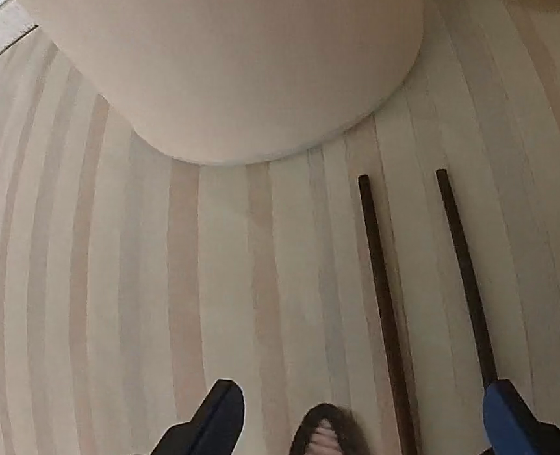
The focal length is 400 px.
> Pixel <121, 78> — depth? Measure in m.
Around 0.127 m
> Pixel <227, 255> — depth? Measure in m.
Around 0.165 m
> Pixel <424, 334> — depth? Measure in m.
Around 0.135 m
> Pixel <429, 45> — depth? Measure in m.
Around 0.173 m
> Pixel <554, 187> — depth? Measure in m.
Around 0.137 m
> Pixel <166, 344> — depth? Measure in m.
Around 0.162 m
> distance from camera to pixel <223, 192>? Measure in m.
Around 0.175 m
